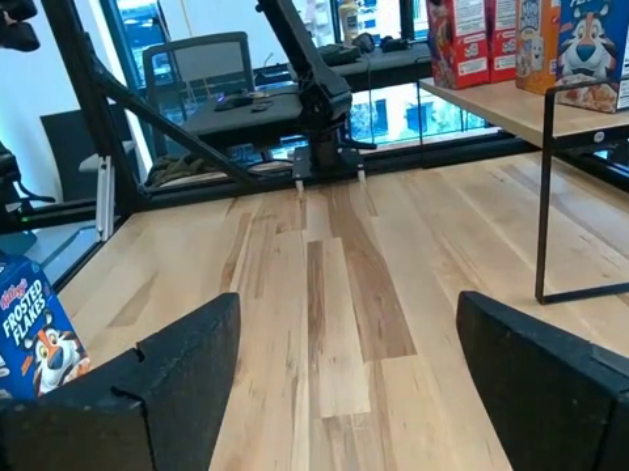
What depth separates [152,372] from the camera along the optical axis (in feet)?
0.215

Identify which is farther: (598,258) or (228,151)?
(228,151)

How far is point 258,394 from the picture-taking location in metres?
0.326

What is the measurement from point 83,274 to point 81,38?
0.367 meters

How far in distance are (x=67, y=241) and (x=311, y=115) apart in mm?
446

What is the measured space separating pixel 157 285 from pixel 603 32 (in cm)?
49.7

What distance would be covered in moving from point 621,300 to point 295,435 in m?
0.292

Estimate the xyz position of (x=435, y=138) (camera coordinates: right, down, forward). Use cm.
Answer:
(22.6, -18.3, 79.5)

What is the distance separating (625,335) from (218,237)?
1.567 ft

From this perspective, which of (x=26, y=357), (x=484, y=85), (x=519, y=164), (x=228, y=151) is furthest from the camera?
(x=228, y=151)

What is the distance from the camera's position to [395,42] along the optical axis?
1297mm

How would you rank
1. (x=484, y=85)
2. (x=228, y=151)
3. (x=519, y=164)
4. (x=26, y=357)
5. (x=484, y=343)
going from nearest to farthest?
1. (x=484, y=343)
2. (x=26, y=357)
3. (x=484, y=85)
4. (x=519, y=164)
5. (x=228, y=151)

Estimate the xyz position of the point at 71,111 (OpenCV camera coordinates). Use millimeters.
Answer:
(-1934, -985, 3354)

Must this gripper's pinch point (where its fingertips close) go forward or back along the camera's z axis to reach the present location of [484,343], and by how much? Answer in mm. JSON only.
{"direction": "back", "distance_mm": 18}

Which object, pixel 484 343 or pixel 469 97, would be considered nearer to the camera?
pixel 484 343

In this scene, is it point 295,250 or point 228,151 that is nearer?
point 295,250

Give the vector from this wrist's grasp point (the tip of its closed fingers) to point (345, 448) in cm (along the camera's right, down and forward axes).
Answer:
(0.9, 11.9, 16.4)

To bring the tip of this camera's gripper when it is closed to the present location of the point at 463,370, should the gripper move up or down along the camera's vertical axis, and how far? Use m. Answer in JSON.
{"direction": "down", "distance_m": 0.083}

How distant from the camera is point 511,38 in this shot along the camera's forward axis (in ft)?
1.675

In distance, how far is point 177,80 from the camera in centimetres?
172.0

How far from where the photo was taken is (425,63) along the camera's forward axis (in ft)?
3.461

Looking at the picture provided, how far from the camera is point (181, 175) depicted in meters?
0.862

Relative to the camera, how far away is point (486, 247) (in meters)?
0.466

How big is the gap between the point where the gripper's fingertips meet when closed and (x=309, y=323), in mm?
294

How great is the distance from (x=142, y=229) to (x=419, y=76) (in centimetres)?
77.2

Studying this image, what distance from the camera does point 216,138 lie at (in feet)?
3.550

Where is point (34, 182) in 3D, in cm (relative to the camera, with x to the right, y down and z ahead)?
(-219.3, -41.6, 330.1)
